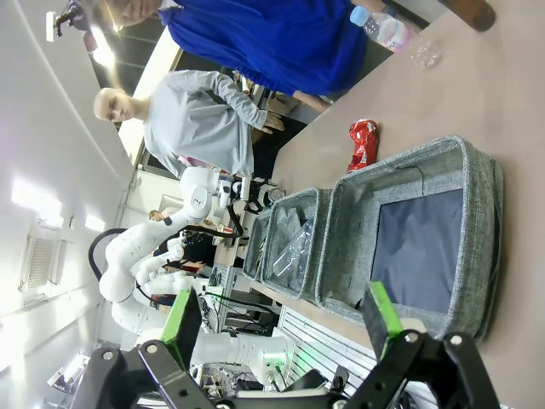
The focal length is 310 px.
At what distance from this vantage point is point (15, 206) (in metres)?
1.873

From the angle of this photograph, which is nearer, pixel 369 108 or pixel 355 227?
pixel 355 227

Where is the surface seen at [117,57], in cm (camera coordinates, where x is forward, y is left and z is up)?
(363.7, 223.5, 220.8)

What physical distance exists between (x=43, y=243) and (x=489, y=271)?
3.334 metres

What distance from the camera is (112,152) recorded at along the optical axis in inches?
164.60

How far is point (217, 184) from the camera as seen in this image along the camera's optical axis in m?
1.019

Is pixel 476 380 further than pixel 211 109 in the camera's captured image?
No

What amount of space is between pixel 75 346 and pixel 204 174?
3953mm

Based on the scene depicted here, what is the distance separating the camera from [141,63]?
382.3 centimetres

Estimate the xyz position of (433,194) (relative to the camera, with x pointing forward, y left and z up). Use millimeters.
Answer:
(395, -227, 23)

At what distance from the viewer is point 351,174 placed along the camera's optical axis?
481 mm

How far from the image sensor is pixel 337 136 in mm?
781

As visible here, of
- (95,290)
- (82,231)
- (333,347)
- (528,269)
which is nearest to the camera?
(528,269)

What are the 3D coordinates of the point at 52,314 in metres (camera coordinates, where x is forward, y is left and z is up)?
(2.658, 2.472, -1.165)

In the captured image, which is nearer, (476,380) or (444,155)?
(476,380)

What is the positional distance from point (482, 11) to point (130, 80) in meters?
4.681

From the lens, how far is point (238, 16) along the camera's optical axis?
0.669 meters

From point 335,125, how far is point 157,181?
5.006 meters

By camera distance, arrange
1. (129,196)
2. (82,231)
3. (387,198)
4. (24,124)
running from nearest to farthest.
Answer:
(387,198) < (24,124) < (82,231) < (129,196)

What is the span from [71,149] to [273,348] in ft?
10.067

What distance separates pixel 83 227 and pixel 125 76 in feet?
7.424

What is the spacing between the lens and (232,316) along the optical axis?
2.746m

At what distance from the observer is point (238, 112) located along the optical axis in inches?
49.34
